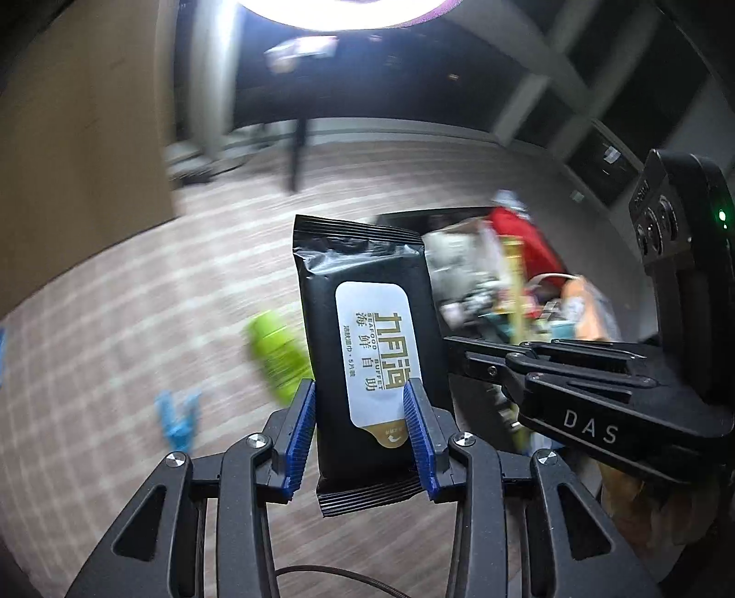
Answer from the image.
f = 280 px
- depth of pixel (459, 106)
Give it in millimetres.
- 562 mm
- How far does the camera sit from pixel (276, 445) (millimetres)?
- 75 mm
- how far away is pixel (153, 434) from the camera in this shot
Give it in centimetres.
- 16.7 cm
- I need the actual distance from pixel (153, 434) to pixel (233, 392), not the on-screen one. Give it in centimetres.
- 8.5 cm
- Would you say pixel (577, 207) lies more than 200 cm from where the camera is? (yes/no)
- no
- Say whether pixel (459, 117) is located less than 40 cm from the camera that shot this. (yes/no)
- no
